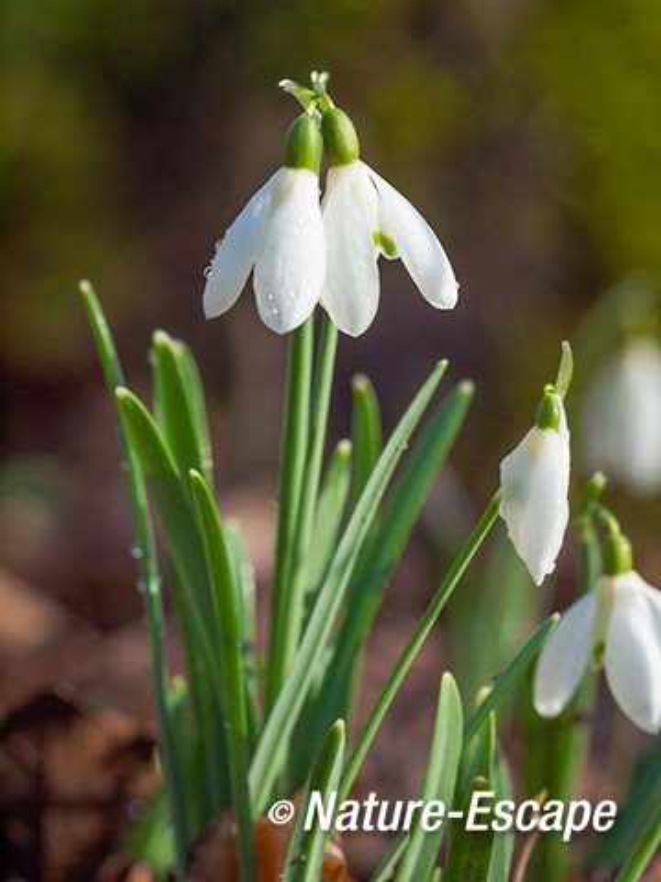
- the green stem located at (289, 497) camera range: 25.0 centimetres
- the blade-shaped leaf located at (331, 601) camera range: 25.1 centimetres
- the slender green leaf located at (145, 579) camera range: 26.0 centimetres
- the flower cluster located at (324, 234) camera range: 22.1 centimetres
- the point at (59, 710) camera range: 29.6 centimetres
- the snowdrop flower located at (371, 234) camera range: 22.3 centimetres
